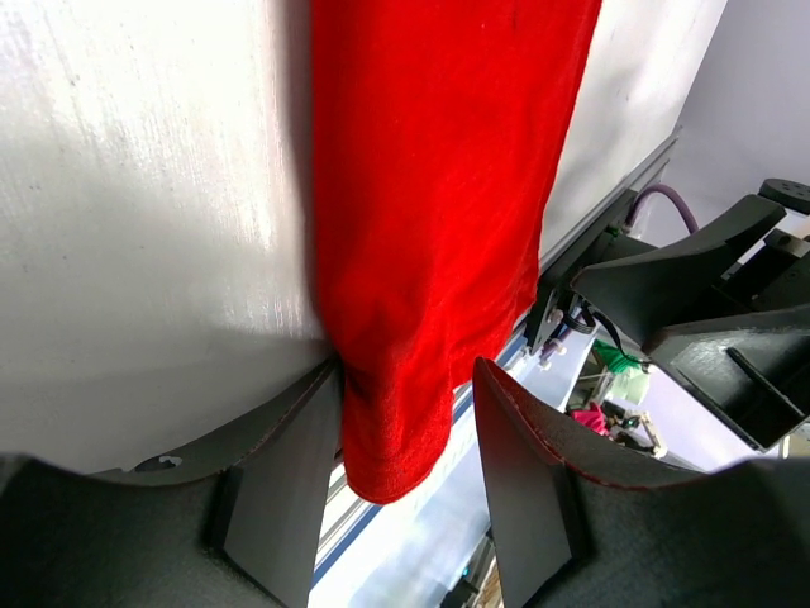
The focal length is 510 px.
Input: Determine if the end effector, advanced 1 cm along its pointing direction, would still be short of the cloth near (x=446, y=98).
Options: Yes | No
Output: Yes
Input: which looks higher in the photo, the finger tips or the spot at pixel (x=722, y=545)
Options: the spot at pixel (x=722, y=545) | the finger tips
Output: the finger tips
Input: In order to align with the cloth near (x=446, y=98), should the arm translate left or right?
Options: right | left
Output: right
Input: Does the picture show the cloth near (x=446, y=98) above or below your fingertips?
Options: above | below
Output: above
